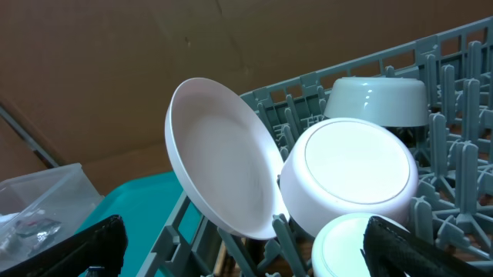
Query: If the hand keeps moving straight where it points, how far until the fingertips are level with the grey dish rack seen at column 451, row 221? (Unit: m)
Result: 0.099 m
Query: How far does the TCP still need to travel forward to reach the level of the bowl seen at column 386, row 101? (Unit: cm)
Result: 17.5 cm
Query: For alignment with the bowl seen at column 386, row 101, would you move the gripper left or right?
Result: Right
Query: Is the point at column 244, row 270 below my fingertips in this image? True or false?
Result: True
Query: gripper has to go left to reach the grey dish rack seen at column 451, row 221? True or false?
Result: False
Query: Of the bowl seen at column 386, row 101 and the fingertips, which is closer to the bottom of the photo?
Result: The fingertips
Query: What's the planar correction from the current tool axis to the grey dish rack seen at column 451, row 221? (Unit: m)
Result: 0.183 m right, 0.089 m down
